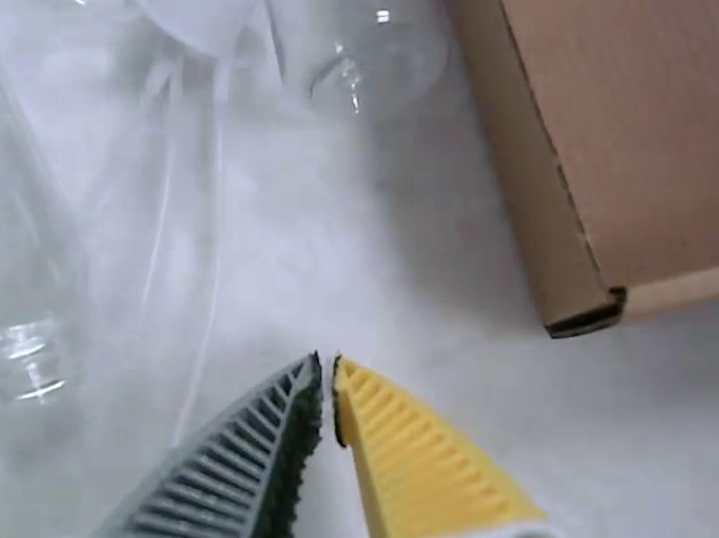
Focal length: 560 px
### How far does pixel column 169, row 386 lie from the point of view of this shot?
Roughly 15.3cm.

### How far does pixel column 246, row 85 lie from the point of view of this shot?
Close to 16.1cm.

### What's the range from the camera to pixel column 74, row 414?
Roughly 15.4cm.

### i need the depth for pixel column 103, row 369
Around 15.5cm.

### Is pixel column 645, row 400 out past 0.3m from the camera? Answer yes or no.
no

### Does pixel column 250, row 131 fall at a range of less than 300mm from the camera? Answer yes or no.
yes

